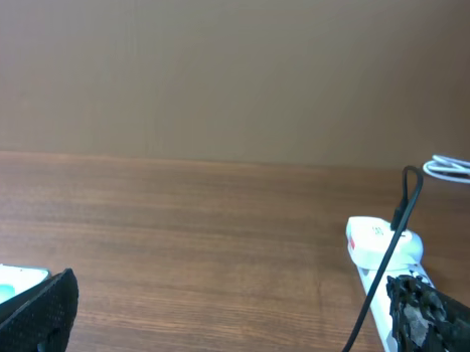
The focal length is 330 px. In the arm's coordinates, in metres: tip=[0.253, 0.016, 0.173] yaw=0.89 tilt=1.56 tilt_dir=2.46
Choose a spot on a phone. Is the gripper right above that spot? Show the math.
Phone: pixel (9, 280)
Where the gripper would land: below the picture
Gap right in the picture ~ -0.232 m
Gap up in the picture ~ 0.183 m
Picture right, in the arm's axes = (cos(yaw), sin(yaw)) = (cos(0.89), sin(0.89)) = (0.629, 0.777)
Picture up, in the arm's axes = (-sin(yaw), cos(yaw)) = (-0.777, 0.629)
Move = gap right * picture right + gap up * picture up = -0.232 * (0.629, 0.777) + 0.183 * (-0.777, 0.629) = (-0.288, -0.065) m
Target = tip + move = (0.253, 0.016) + (-0.288, -0.065) = (-0.035, -0.049) m
Length of the move = sqrt((-0.288)**2 + (-0.065)**2) = 0.295 m
Lined up (within 0.02 m)? 0.295 >= 0.02, so no
